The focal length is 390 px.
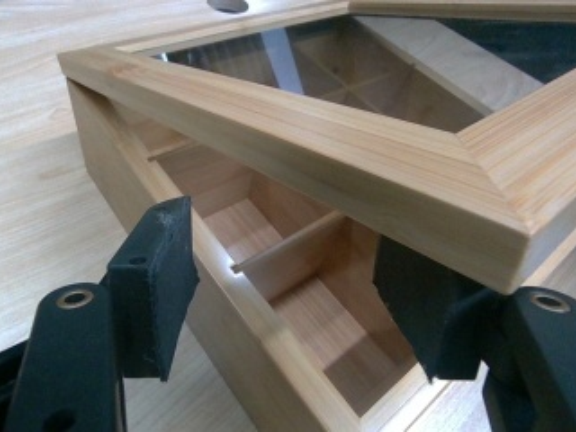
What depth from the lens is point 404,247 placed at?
0.09 m

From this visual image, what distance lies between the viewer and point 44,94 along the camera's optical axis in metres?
0.29

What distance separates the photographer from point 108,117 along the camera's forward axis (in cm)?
18.9

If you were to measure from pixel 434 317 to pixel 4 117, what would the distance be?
32.1 cm

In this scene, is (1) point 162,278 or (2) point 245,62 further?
(2) point 245,62

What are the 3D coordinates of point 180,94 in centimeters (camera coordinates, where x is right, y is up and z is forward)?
(-3.5, 3.9, 12.3)

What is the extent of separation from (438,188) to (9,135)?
0.30m

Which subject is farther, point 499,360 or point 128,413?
point 128,413

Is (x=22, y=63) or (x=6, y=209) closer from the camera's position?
(x=6, y=209)

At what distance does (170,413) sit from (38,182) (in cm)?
17.1

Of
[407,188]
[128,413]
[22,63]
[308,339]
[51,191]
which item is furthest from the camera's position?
[22,63]

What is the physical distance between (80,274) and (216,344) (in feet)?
0.31

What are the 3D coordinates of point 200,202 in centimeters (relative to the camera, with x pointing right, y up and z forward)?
(-5.4, 0.8, 23.8)

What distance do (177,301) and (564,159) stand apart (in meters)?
0.08

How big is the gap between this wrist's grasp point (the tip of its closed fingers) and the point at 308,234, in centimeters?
7.0

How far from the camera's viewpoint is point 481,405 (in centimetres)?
22.2

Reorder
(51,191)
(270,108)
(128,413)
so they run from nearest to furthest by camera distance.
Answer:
(270,108) → (128,413) → (51,191)

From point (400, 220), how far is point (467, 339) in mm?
26

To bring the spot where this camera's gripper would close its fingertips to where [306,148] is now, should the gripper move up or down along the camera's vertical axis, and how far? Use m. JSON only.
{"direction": "up", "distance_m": 0.022}

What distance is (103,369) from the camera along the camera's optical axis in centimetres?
5.0

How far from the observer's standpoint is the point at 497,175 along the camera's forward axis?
2.85 inches

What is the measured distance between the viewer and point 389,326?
0.698ft

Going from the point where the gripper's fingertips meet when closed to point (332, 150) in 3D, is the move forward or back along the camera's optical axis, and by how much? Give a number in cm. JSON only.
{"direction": "back", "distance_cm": 3.3}

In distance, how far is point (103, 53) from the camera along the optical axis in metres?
0.19

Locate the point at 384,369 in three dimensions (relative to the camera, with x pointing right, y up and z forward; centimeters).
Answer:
(5.1, -8.3, 21.6)

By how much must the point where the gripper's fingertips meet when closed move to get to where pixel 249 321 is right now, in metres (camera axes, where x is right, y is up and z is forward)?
(-0.013, -0.031, 0.028)

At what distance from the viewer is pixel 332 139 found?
85mm
